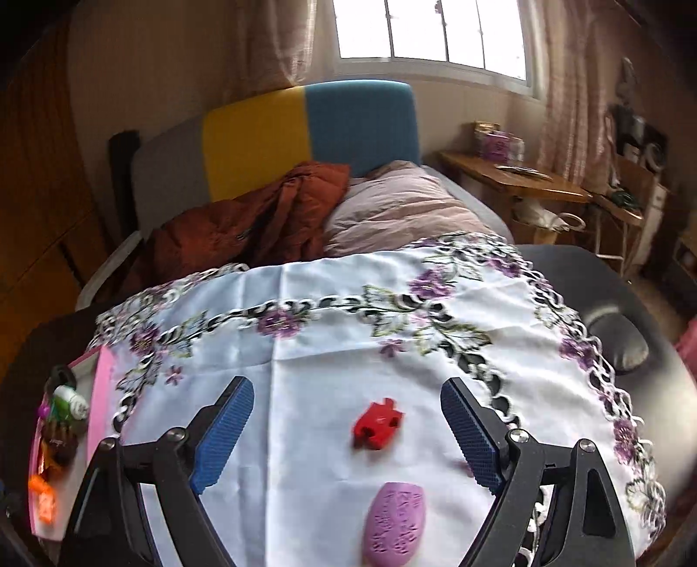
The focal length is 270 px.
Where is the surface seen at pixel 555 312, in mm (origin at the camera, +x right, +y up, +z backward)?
(299, -12, -299)

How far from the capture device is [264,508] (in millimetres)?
168

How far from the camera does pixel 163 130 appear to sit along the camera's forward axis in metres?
0.81

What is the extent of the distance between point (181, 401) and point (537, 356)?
1.370 feet

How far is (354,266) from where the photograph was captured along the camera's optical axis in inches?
16.30

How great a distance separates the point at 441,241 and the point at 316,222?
29.4 cm

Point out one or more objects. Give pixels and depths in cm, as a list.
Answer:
- white floral tablecloth [349, 314]: 33.7 cm
- wooden side table [514, 179]: 70.6 cm

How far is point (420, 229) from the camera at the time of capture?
0.51 meters

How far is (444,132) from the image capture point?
3.296 feet

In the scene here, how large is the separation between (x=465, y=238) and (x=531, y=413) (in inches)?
13.87

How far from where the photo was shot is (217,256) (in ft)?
1.91

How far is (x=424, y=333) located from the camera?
300 millimetres

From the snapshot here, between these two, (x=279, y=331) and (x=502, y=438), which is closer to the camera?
(x=502, y=438)

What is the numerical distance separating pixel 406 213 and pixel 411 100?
566mm

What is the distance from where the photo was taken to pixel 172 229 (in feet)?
2.24

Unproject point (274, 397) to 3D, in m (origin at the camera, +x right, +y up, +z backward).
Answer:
(-0.073, -0.094, -0.254)

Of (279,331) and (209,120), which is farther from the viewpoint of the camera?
(209,120)

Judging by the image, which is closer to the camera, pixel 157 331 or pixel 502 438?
pixel 502 438
